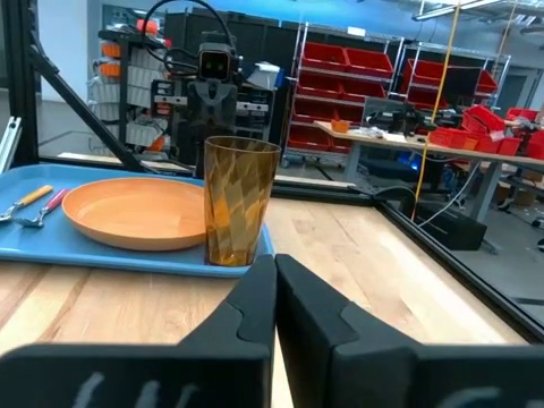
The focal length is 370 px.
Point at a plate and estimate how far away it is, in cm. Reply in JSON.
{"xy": [137, 213], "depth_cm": 55.7}
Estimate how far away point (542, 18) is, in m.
4.343
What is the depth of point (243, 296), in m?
0.077
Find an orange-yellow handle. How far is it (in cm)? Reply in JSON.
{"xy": [47, 188], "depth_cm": 60.3}
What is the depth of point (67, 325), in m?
0.325
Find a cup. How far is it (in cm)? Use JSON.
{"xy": [240, 158], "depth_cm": 37.8}
